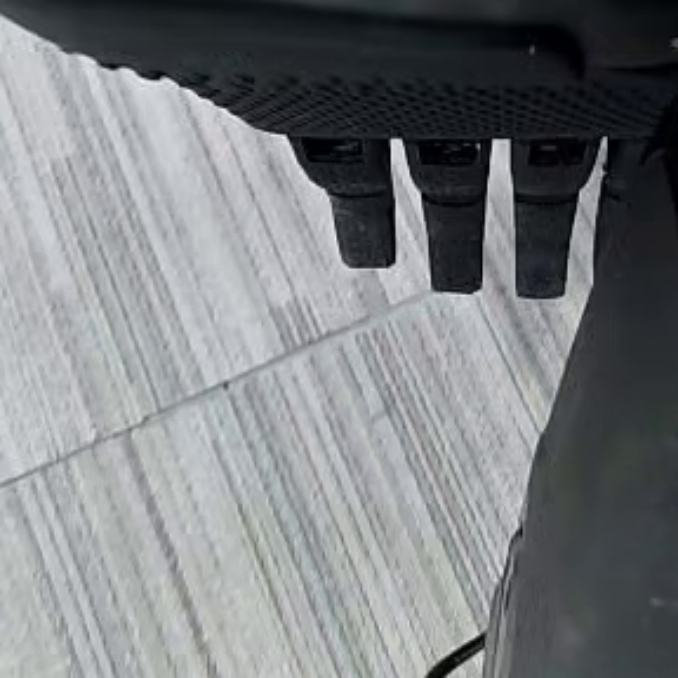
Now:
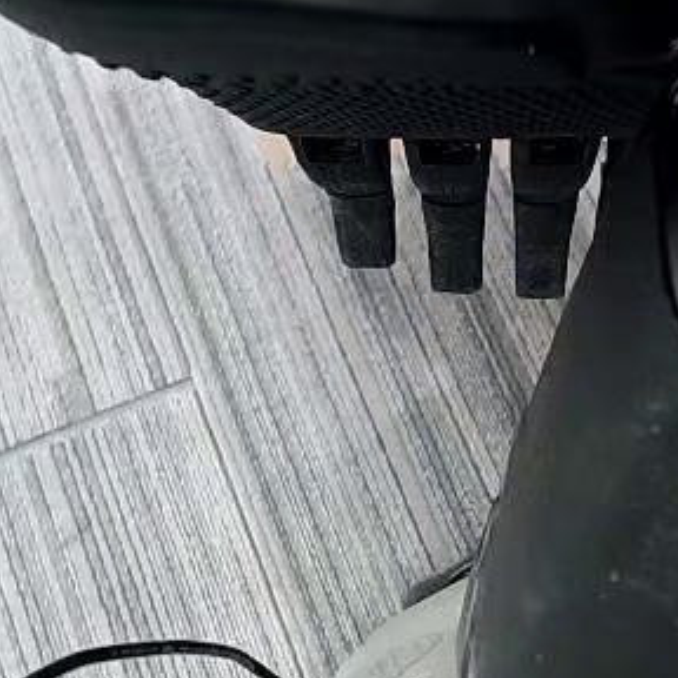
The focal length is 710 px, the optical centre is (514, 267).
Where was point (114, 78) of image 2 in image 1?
hidden
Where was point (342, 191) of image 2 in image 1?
on the gripper
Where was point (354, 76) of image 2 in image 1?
on the gripper
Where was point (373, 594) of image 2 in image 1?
hidden
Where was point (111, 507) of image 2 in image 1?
[413, 387]
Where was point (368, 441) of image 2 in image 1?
hidden
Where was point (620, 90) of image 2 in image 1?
on the gripper
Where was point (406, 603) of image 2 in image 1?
hidden
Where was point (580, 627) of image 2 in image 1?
on the gripper
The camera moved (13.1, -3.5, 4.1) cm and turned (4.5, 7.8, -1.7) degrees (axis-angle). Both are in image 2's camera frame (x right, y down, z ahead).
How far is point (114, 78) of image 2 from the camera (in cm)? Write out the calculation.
Same point in image 1: hidden, so can't triangulate
Depth by eye ≈ 60.6 cm
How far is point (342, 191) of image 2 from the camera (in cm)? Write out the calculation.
Same point in image 1: it moves with the camera, so can't triangulate
Depth by eye ≈ 13.8 cm
